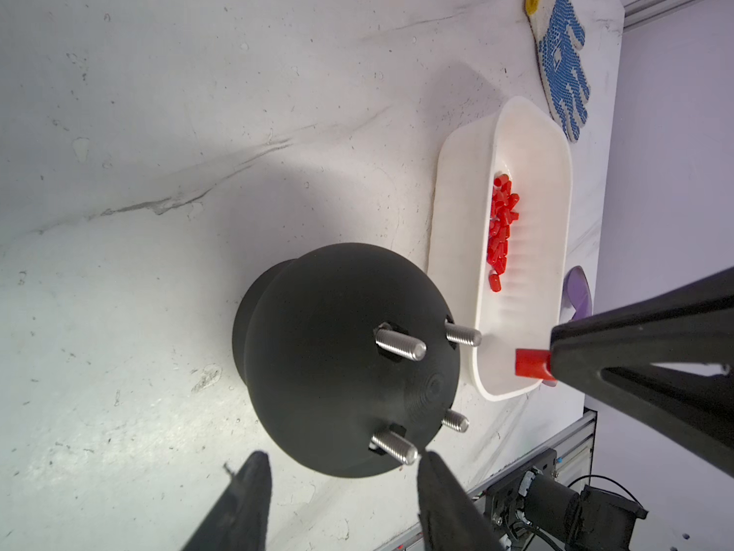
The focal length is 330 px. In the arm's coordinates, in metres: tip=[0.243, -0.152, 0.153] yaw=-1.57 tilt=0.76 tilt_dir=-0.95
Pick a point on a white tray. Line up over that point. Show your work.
White tray: pixel (516, 144)
Spot straight below the gripper: (260, 399)
Error right in the image ~ 0.303 m
Error up in the image ~ 0.174 m
Image right, in the arm's axes = (cos(yaw), sin(yaw)) = (cos(-1.57), sin(-1.57)) = (0.001, -1.000)
Image up, in the arm's axes = (-sin(yaw), cos(yaw)) = (1.000, 0.001)
Move = error right * image right + error up * image up = 0.303 * (0.001, -1.000) + 0.174 * (1.000, 0.001) = (0.174, -0.303) m
New position = tip + move = (0.243, -0.152) + (0.174, -0.303) = (0.417, -0.455) m
Distance to move = sqrt(0.174**2 + (-0.303)**2) = 0.349 m
Already lined up (within 0.02 m)? 0.349 >= 0.02, so no
